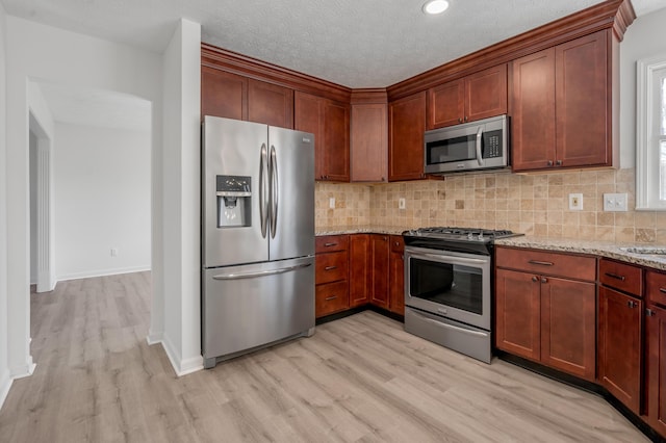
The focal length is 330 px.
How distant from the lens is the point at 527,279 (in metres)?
2.31

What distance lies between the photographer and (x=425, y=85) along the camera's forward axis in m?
3.27

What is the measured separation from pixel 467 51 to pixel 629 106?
122 centimetres

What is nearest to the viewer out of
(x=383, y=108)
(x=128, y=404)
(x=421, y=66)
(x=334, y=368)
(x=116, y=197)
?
(x=128, y=404)

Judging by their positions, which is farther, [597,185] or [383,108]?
[383,108]

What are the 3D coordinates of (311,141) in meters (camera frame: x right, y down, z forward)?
(-0.19, -0.70, 2.89)

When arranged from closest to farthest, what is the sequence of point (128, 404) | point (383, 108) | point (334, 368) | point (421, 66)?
point (128, 404), point (334, 368), point (421, 66), point (383, 108)

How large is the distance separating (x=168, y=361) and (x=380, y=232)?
7.16 ft

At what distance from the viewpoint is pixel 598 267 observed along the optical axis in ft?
6.57

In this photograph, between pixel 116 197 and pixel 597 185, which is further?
pixel 116 197

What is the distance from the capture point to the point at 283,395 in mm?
2078

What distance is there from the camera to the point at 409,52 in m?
2.81

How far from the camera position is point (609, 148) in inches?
85.9

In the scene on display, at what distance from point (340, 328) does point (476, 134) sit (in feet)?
7.07

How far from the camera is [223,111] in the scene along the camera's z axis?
2.78 metres

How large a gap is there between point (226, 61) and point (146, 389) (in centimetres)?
253

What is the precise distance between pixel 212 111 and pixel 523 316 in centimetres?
285

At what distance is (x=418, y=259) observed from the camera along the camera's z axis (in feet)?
9.75

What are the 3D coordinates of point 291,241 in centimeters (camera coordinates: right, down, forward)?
(-34, 17, 276)

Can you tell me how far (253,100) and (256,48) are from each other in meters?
0.43

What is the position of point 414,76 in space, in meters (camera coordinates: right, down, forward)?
(0.82, -1.46, 3.32)

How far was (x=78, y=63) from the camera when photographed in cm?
252

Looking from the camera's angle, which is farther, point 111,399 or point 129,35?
point 129,35
